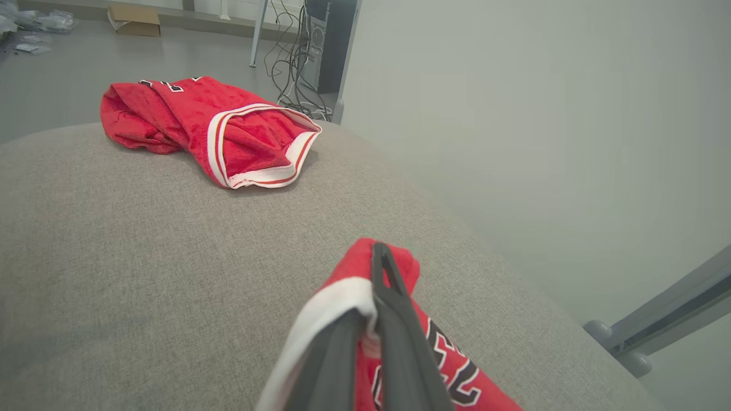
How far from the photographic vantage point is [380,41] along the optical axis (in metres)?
0.762

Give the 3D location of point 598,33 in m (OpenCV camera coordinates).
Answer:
(0.358, -0.299, 0.410)

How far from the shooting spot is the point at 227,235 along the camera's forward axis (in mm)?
237

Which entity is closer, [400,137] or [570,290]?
[570,290]

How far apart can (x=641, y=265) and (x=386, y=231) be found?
435mm

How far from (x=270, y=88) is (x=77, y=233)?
1.549 m

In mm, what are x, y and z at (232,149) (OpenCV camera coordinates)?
(-132, -78, 279)

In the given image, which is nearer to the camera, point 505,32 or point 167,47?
point 505,32

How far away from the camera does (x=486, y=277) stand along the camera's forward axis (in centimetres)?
29.2

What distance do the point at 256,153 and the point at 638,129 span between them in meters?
0.533

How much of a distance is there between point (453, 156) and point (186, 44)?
181.9 cm

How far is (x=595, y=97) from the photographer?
431mm

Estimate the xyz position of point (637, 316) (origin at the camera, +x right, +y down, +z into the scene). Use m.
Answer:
(0.449, 0.146, 0.444)

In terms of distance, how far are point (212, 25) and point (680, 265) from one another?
8.025 feet

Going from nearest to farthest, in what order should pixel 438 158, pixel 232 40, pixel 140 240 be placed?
pixel 140 240 → pixel 438 158 → pixel 232 40

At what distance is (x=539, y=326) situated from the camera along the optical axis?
26.1cm

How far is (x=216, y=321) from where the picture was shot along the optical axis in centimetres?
18.3

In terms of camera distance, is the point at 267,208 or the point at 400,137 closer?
the point at 267,208

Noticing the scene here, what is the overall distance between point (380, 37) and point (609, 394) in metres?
0.860

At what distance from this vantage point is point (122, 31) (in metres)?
1.445

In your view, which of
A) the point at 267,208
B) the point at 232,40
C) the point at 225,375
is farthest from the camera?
the point at 232,40

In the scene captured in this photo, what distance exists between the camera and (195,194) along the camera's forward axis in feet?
0.870

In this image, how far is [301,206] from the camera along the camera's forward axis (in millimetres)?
288
